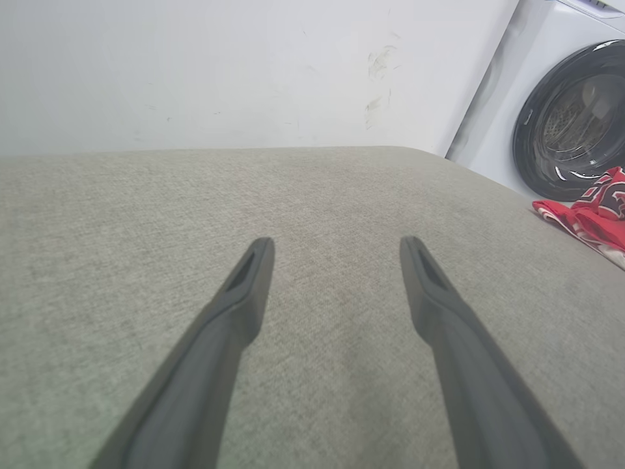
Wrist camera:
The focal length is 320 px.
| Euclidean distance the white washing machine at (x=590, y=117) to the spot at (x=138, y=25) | 118.7 centimeters |
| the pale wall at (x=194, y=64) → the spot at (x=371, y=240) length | 37.9 centimeters |
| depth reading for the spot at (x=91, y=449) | 9.1 centimeters |
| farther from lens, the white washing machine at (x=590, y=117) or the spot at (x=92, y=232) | The white washing machine at (x=590, y=117) |
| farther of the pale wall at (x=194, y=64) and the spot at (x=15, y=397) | The pale wall at (x=194, y=64) |
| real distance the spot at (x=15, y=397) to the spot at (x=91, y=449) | 2.9 centimeters |
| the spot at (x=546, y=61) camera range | 83.8 centimeters |
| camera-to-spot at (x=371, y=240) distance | 21.5 centimeters |
